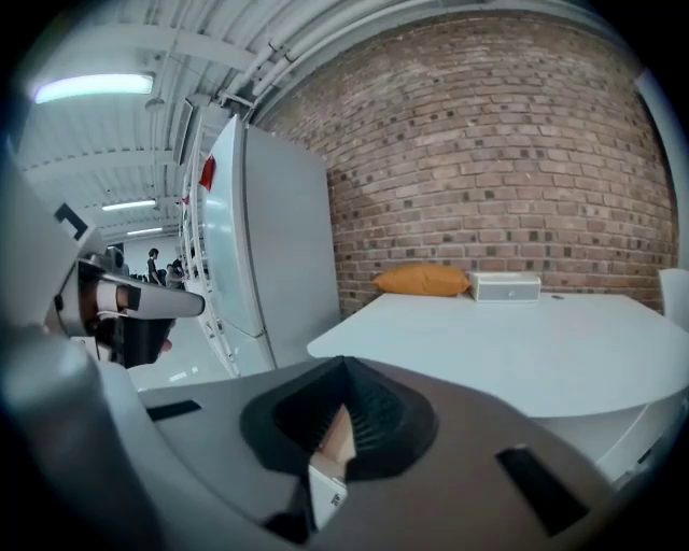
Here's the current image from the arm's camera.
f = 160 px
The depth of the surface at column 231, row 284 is fifty-five centimetres.
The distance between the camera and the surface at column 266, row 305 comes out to fifty-eight centimetres.
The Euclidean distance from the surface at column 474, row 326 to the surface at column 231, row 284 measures eighty-one centimetres.
